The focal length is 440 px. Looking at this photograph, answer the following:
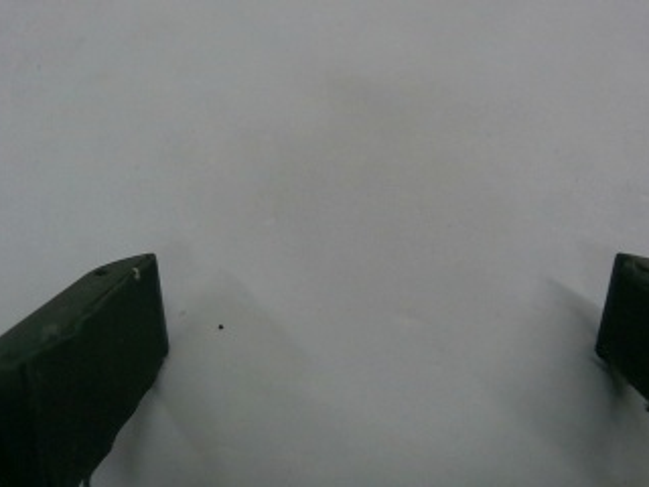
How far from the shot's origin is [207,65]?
134 mm

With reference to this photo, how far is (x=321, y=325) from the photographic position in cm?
9.8

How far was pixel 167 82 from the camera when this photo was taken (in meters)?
0.132

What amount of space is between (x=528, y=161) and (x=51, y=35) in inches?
5.92

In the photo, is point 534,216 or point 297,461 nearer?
point 297,461

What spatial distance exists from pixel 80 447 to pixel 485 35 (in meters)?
0.146

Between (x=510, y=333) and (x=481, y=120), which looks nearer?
(x=510, y=333)

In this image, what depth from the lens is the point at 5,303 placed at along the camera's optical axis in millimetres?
104

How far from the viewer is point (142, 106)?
128 mm

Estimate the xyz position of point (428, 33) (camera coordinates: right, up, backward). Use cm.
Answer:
(3.3, 6.6, -13.7)

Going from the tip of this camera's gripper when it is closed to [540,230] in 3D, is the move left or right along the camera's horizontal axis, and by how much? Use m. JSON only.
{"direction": "right", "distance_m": 0.040}

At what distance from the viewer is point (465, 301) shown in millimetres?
99

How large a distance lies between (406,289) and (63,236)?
85 mm

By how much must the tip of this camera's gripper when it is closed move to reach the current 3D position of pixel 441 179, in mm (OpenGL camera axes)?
(17, 23, -1)

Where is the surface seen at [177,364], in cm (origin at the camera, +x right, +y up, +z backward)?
(-3.2, -2.6, -9.6)

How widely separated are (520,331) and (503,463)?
0.090 ft

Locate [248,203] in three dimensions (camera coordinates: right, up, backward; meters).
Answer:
(-0.019, 0.010, -0.113)

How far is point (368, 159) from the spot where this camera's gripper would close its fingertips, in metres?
0.029

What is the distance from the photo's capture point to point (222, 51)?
13.7 centimetres

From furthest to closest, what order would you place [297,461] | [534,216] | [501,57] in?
[501,57], [534,216], [297,461]

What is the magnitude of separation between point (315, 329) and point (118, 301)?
4.2 centimetres

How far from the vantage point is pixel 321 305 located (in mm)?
100

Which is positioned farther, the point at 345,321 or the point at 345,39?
the point at 345,39

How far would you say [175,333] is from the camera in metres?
0.099

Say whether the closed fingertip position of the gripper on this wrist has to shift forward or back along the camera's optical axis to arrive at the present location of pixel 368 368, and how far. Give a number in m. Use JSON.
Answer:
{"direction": "back", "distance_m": 0.018}

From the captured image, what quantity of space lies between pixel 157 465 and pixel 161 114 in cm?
9.0

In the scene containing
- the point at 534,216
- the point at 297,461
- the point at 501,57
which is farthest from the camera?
the point at 501,57
